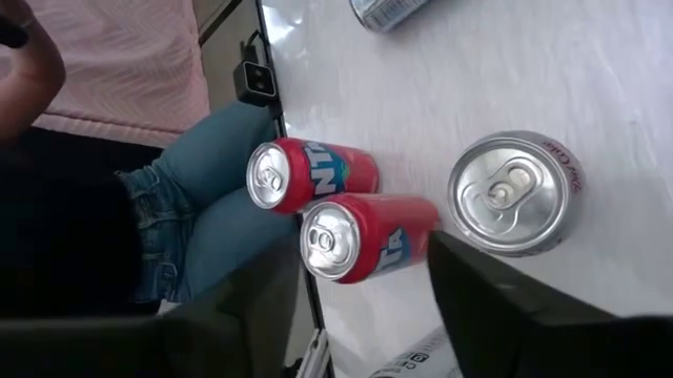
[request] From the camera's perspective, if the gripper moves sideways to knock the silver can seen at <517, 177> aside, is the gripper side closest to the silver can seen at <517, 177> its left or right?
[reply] Right
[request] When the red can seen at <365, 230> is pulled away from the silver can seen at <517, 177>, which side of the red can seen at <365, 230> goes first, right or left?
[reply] Left
